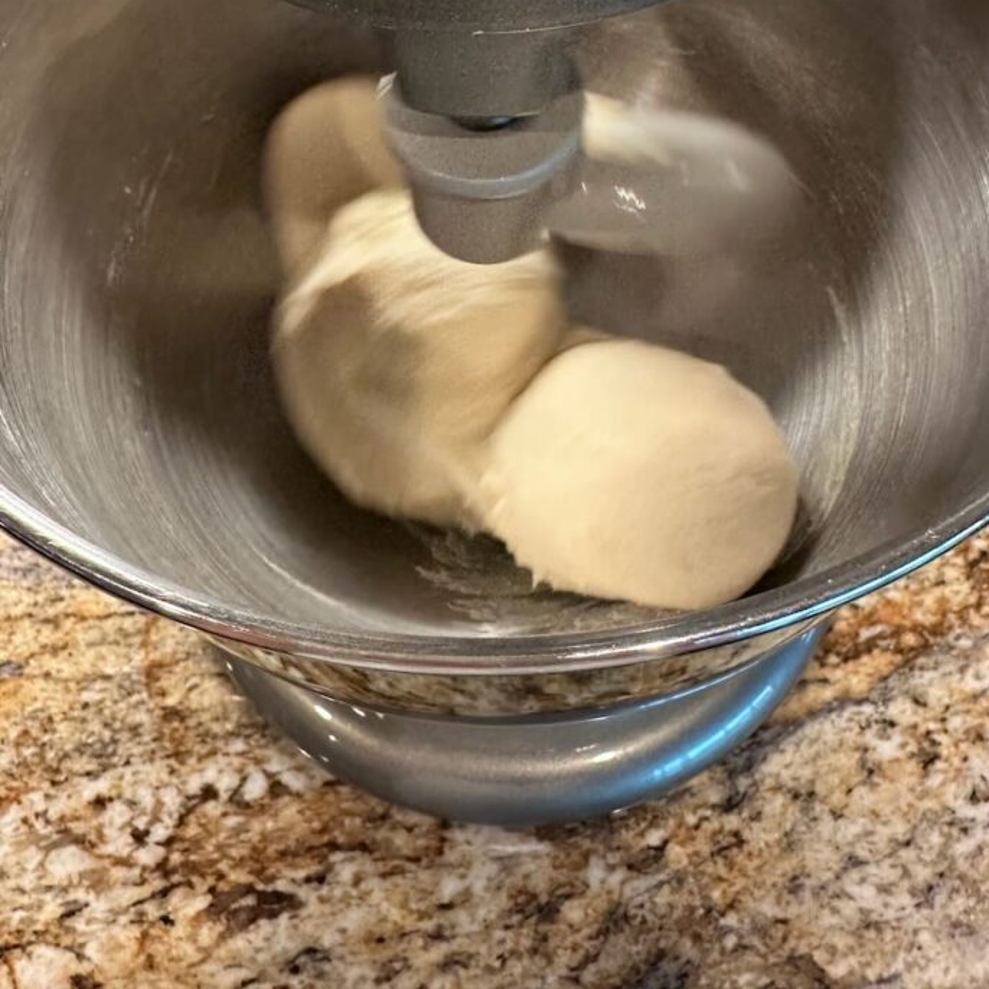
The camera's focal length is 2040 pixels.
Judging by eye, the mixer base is 25 inches from the camera.
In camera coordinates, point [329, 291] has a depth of 30 inches.
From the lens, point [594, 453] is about 28 inches away.
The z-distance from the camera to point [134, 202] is 29 inches.
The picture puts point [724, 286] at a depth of 30 inches.
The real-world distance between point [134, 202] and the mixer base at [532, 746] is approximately 10 inches.
